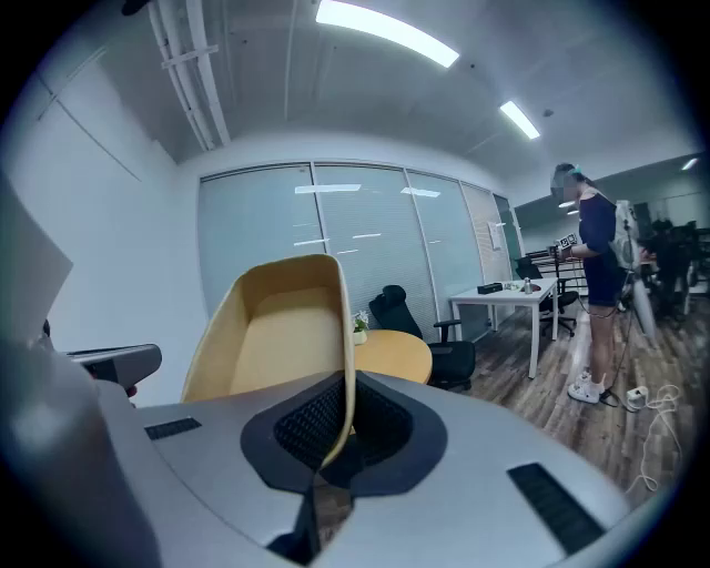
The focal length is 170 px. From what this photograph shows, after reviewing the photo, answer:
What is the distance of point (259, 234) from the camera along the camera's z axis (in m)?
1.22

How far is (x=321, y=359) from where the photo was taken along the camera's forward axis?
130mm

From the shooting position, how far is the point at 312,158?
135.6cm

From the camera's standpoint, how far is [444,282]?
1.80 m

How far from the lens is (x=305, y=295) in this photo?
16.4 cm

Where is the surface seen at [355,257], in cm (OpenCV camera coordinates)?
(0.8, -26.0, 147.1)

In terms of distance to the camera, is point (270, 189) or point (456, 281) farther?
point (456, 281)

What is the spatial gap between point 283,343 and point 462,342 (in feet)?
4.99

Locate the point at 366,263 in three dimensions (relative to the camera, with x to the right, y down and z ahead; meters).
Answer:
(0.109, -0.215, 1.503)

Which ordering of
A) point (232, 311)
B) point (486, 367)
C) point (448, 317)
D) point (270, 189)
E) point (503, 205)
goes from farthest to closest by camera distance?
point (503, 205) → point (448, 317) → point (486, 367) → point (270, 189) → point (232, 311)

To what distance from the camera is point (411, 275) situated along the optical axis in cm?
165.0

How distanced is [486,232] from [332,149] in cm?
249.8

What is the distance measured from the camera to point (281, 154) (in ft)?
4.19

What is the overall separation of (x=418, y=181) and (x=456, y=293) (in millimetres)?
1442

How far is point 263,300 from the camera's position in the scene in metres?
0.16

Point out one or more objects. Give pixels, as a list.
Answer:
- person (595, 256)

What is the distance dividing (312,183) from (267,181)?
15.73 inches

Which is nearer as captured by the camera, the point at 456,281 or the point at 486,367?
the point at 486,367
